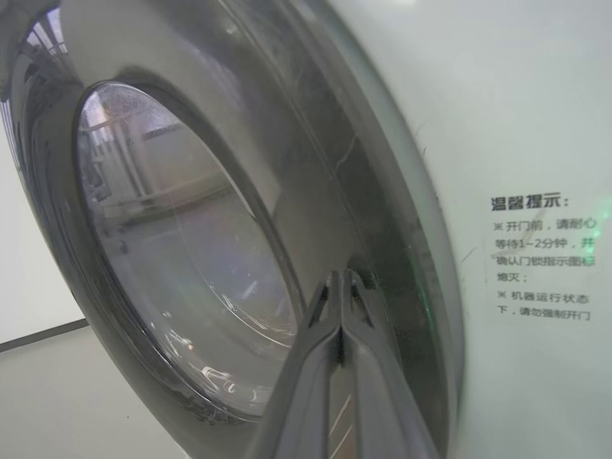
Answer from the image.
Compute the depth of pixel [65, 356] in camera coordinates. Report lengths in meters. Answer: 1.202 m
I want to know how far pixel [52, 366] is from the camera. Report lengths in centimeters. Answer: 115.1 cm
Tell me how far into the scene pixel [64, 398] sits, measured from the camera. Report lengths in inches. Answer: 38.7 in
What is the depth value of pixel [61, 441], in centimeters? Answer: 80.6 cm
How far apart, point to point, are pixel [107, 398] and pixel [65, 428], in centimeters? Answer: 11.1 cm
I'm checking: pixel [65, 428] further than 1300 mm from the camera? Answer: no
